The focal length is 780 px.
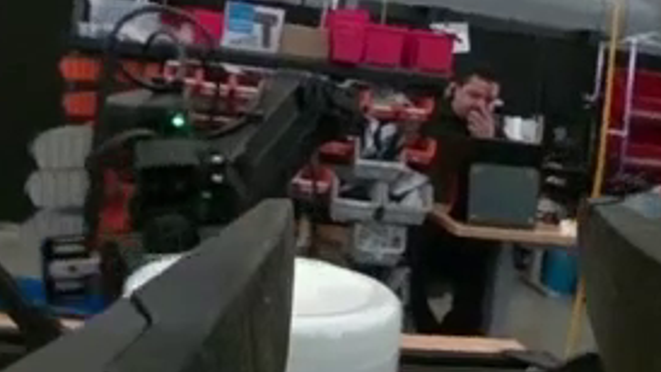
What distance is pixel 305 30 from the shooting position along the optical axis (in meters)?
2.405

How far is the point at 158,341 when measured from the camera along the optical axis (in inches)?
2.65

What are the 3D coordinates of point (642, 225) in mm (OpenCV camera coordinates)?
(38, 5, 93)

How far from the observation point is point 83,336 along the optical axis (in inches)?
2.68

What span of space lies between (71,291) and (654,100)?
496.2 centimetres

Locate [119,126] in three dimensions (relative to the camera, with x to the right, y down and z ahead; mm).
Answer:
(-171, -49, 640)

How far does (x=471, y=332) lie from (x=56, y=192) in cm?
153.5

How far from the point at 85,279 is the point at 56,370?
0.561 meters

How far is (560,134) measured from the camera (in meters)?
4.998

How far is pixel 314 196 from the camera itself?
2400 mm

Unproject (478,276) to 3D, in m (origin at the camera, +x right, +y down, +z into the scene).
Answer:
(0.523, 0.311, 2.775)

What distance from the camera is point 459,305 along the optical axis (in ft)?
9.273

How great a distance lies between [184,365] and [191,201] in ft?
1.856

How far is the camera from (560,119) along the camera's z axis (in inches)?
196.78

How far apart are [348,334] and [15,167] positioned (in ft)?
13.561

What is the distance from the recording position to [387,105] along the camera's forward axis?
7.929 feet

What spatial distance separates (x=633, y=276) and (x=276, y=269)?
0.041 meters

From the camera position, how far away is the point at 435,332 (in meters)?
2.783
